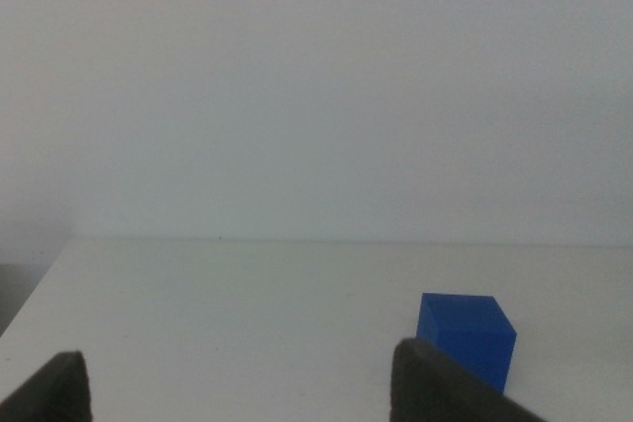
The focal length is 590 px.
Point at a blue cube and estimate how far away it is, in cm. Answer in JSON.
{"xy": [465, 326], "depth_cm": 39.1}
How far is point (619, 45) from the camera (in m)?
0.56
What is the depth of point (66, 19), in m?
0.59
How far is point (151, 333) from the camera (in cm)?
50.1
